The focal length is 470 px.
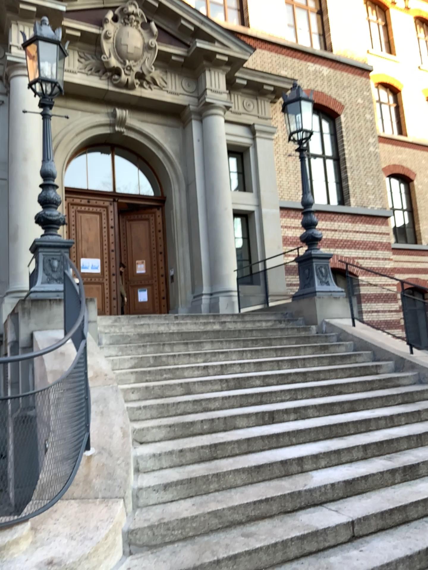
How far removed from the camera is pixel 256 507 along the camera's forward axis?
10.5 ft

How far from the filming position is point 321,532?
3.06m

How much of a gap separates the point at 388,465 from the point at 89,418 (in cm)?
242

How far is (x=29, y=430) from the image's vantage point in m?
2.67

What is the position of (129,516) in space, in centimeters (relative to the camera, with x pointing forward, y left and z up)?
(294, 52, -147)

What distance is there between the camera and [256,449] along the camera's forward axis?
12.9ft

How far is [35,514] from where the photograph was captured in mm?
2752

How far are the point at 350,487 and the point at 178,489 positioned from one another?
131cm

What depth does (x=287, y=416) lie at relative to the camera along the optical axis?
4539 millimetres

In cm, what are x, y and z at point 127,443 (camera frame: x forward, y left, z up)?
(349, 63, -121)

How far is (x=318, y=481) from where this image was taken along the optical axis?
139 inches

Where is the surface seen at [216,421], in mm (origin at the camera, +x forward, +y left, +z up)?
(4301, -29, -1287)

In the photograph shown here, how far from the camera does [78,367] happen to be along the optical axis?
3.36 m

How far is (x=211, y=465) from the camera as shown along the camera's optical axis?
3.53 meters
